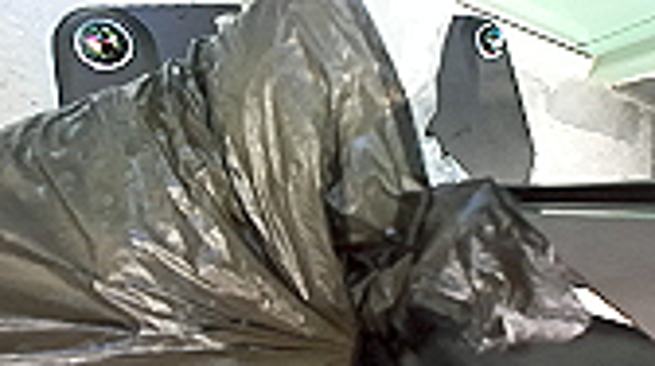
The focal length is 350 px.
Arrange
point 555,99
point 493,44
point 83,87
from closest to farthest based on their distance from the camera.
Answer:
point 83,87, point 493,44, point 555,99

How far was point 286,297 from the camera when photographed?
13.0 cm

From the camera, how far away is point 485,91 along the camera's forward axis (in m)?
0.60

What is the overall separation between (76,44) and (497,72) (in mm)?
613

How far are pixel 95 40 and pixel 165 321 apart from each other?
1.348 feet

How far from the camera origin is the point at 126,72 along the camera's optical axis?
1.376 ft

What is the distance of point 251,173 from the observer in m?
0.14

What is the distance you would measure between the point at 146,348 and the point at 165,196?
2.17 inches

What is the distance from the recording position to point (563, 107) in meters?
1.12

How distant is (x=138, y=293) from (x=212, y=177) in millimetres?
51

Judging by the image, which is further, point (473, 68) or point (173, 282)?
point (473, 68)

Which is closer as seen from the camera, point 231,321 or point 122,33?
point 231,321

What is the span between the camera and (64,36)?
0.40 metres

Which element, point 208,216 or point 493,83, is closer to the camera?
point 208,216

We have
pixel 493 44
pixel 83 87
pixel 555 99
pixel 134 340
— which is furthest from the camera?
pixel 555 99

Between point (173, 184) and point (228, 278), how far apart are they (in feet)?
0.14

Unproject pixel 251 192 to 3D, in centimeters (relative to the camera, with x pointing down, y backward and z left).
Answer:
(0.4, -13.5, 2.9)

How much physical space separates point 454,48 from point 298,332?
1.987ft

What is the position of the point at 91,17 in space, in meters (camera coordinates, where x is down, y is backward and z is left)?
(-0.194, -0.412, 0.275)

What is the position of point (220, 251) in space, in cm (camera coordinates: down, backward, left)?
(2.5, -13.1, 4.0)

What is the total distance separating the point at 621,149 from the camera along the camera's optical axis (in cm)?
120.5

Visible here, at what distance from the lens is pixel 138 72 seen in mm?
425

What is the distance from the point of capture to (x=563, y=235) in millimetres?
172
